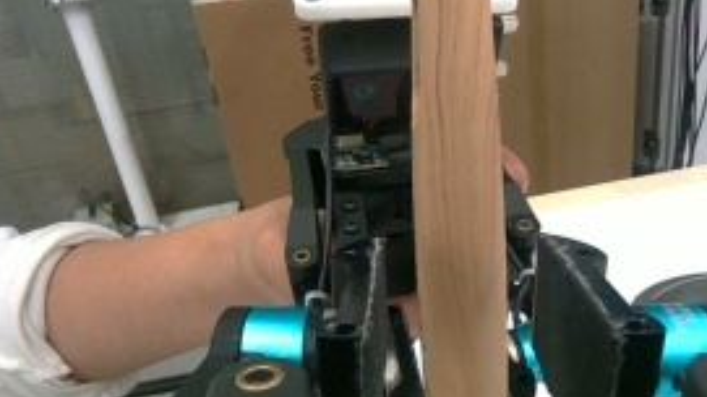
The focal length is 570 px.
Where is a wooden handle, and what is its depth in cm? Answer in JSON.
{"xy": [455, 126], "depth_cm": 9.8}
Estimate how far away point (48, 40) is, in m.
1.954
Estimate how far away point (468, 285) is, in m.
0.107
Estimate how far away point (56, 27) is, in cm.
194.3
